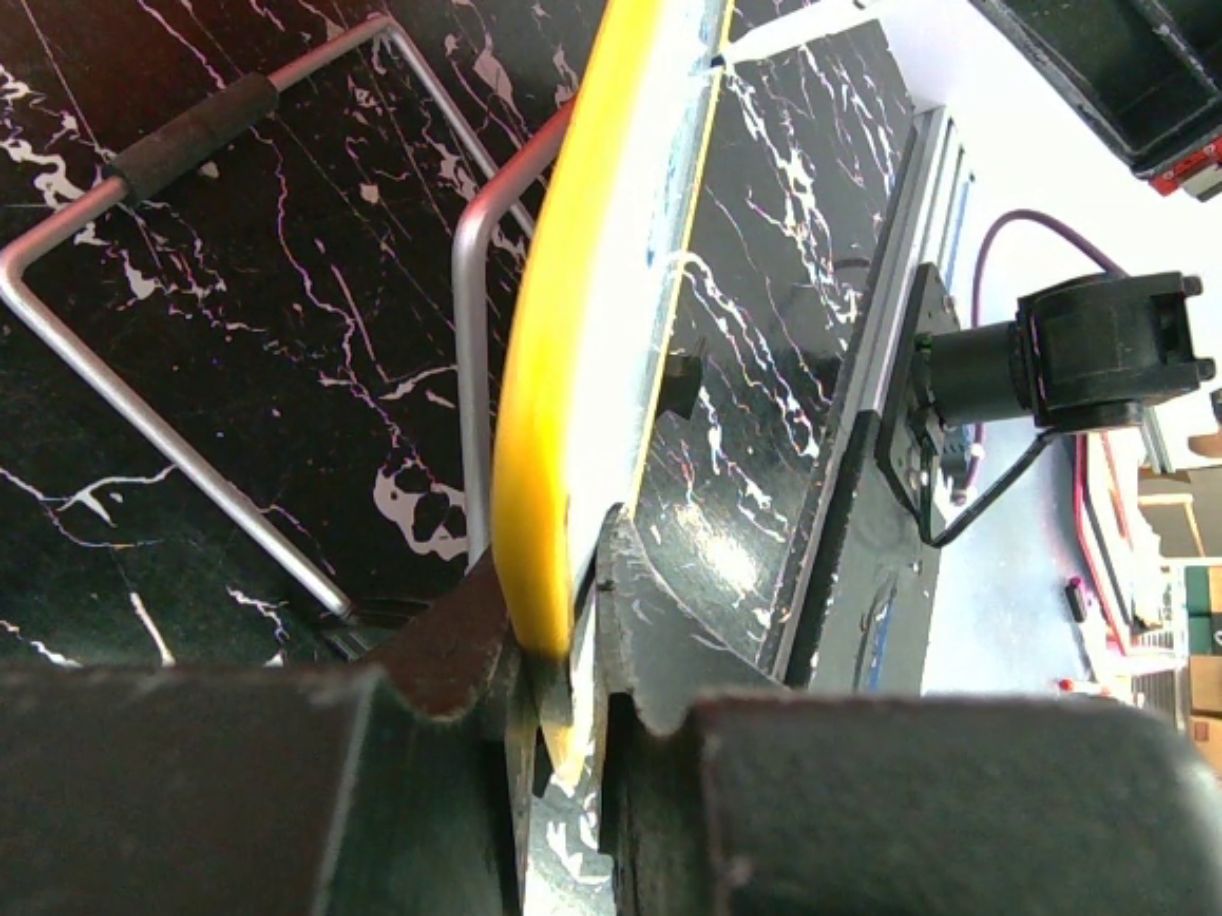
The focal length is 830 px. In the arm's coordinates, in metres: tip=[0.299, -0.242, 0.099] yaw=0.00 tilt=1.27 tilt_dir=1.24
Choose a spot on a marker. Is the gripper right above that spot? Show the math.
Marker: pixel (855, 5)
Spot straight below the gripper: (302, 564)
Error right in the picture ≈ 0.077 m
Error up in the picture ≈ 0.147 m
Picture right, in the arm's axes = (cos(yaw), sin(yaw)) = (cos(0.00), sin(0.00)) = (1.000, 0.000)
Picture up, in the arm's axes = (-sin(yaw), cos(yaw)) = (0.000, 1.000)
Move = error right * picture right + error up * picture up = 0.077 * (1.000, 0.000) + 0.147 * (0.000, 1.000) = (0.077, 0.147) m
Target = tip + move = (0.299, -0.242) + (0.077, 0.147) = (0.376, -0.095) m
Length of the move = sqrt(0.077^2 + 0.147^2) = 0.166 m
Lined up (within 0.02 m)? 0.166 >= 0.02, so no
